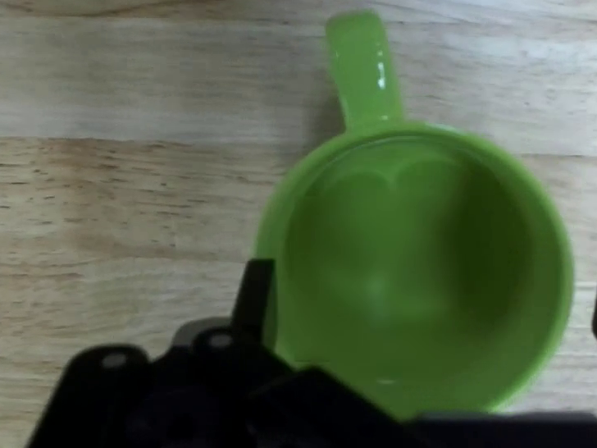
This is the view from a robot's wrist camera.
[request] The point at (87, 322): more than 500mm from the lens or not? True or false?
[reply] False.
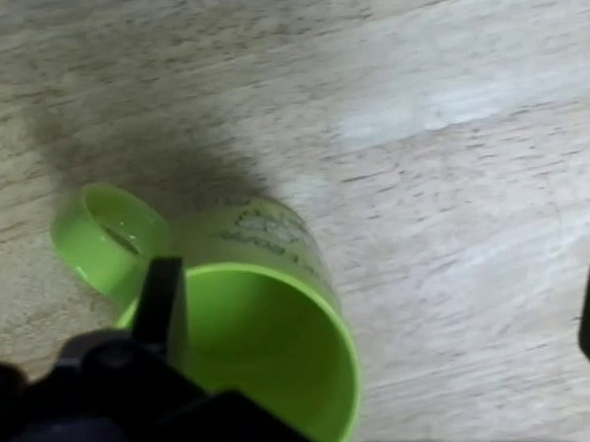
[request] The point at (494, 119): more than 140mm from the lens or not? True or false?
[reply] True.
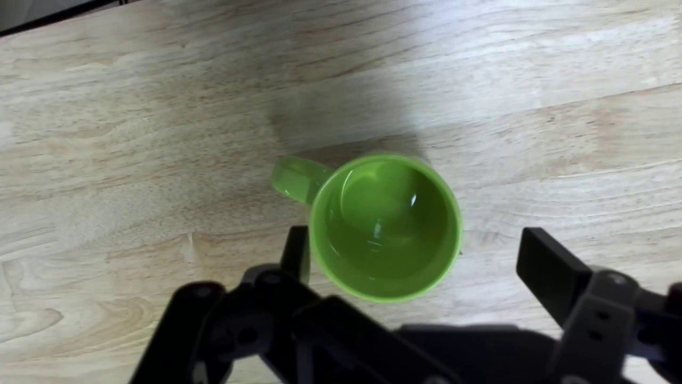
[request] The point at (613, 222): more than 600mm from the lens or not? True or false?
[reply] False.
